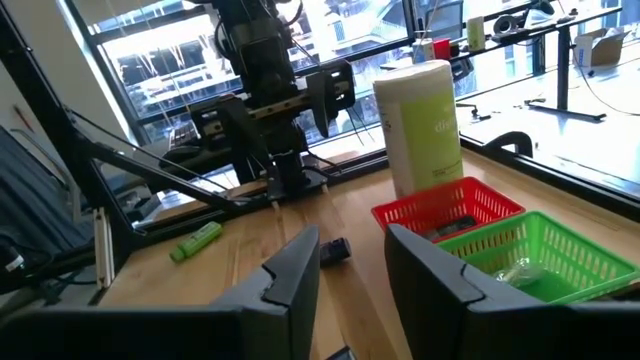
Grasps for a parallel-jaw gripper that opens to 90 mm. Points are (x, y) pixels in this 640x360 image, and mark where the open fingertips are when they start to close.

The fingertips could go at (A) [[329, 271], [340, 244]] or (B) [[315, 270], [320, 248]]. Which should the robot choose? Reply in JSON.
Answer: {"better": "A", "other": "misses"}

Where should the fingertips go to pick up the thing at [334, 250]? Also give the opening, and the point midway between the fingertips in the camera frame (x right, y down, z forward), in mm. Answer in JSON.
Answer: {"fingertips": [[321, 257], [357, 249]], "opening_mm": 52, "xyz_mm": [18, 104, 456]}

